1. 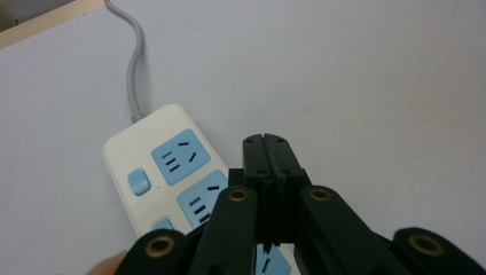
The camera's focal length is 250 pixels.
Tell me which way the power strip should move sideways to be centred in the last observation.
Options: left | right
right
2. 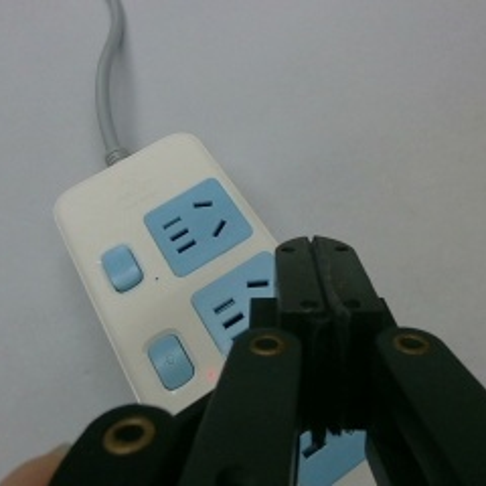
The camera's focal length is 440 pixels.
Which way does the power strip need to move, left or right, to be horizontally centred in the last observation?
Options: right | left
right
